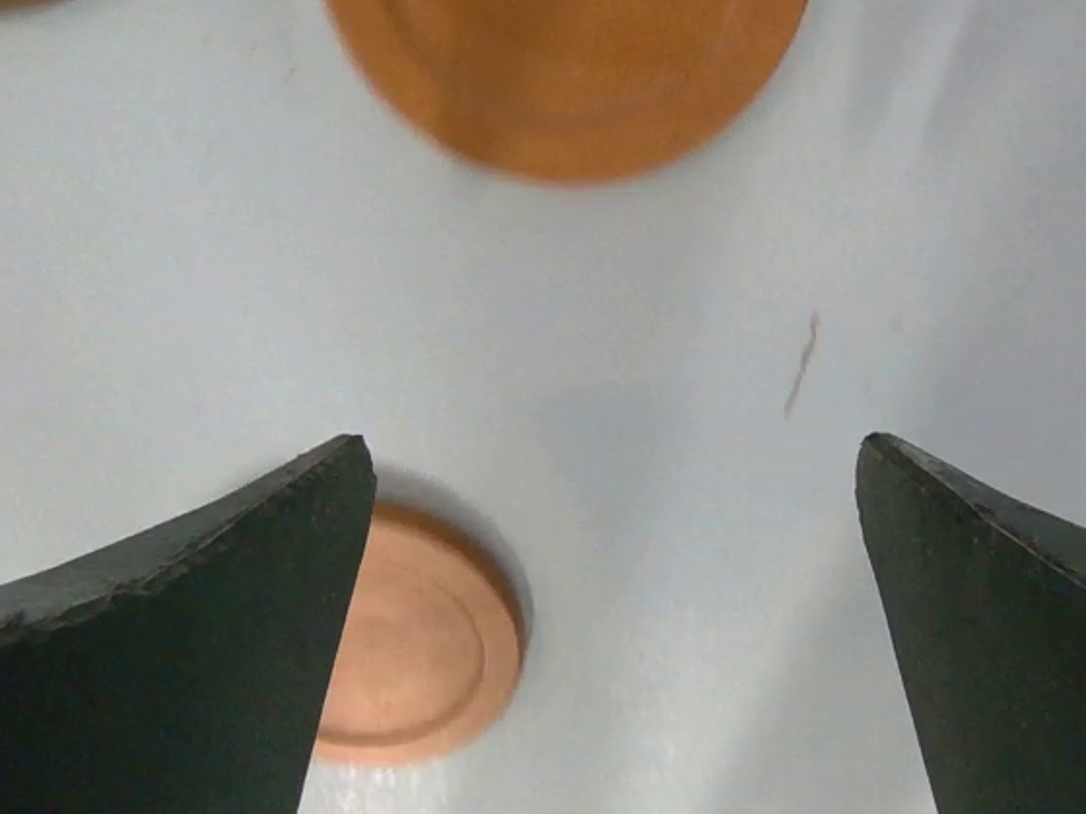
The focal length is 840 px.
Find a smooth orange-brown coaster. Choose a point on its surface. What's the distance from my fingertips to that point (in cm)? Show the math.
Where the fingertips would meet: at (611, 447), depth ≈ 14.9 cm
Smooth orange-brown coaster: at (570, 12), depth ≈ 15.5 cm
Ahead = object depth − fingertip depth = 15.5 − 14.9 = 0.6 cm
Right of the fingertips ≈ -0.8 cm
Down from the fingertips ≈ -8.0 cm
Total distance = √(ahead² + right² + down²) = √(0.6² + (-0.8)² + (-8.0)²) = 8.1 cm
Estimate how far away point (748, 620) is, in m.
0.224
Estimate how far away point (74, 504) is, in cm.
20.5
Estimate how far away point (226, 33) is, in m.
0.156
